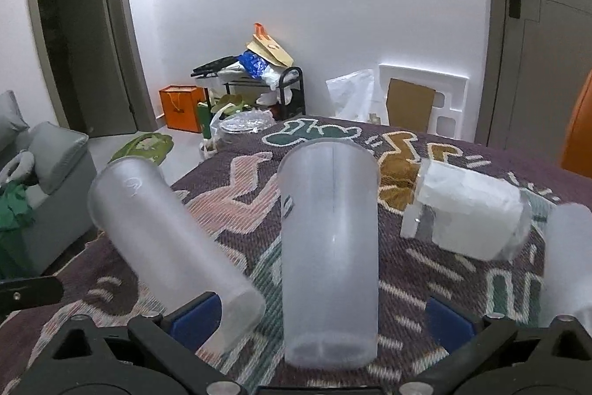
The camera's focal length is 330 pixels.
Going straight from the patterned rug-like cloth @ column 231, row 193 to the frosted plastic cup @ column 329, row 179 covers 6.6 inches.
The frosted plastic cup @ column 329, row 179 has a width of 2.4 inches.
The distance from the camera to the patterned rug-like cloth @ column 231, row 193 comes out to 13.9 inches.
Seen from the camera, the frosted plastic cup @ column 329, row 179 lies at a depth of 8.6 inches.
